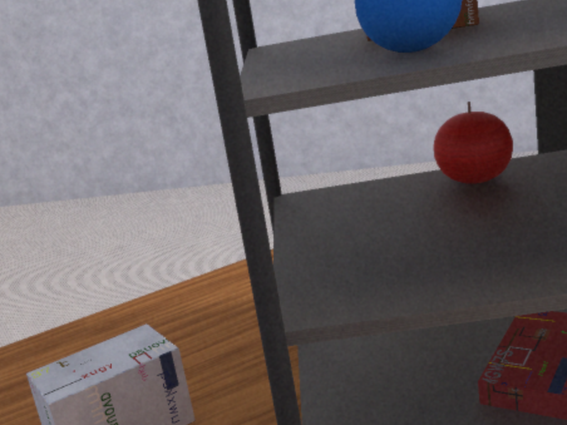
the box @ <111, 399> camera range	60.9 centimeters.
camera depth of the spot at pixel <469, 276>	49.5 centimeters.
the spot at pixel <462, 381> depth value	64.2 centimeters.
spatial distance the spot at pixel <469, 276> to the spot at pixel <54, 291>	252.0 centimeters.
